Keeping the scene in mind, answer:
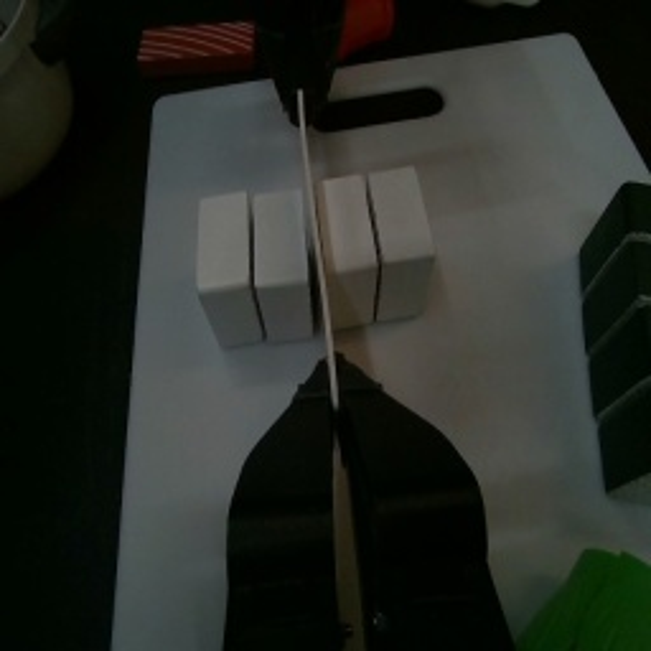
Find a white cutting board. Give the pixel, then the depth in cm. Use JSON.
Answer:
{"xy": [509, 153], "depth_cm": 20.8}

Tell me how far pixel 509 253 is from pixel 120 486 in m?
0.19

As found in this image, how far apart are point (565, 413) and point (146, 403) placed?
0.17 meters

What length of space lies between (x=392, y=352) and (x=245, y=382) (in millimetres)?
64

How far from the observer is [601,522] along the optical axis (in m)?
0.15

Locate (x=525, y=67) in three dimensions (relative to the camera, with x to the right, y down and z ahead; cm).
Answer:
(11.4, -11.3, 22.7)

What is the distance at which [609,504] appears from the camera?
0.15m

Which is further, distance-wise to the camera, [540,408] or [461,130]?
[461,130]

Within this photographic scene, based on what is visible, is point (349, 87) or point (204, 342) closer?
point (204, 342)

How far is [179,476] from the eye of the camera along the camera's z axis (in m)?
0.16

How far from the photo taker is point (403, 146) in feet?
0.69

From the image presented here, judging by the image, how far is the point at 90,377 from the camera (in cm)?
17.2

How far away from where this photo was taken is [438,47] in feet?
0.77

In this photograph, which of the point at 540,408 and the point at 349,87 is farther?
the point at 349,87

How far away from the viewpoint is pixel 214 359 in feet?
0.57

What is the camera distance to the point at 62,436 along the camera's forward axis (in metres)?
0.16

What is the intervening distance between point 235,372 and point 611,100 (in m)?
0.23

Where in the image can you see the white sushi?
[227, 250]

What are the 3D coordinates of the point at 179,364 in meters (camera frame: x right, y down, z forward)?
(-0.064, 0.012, 0.174)
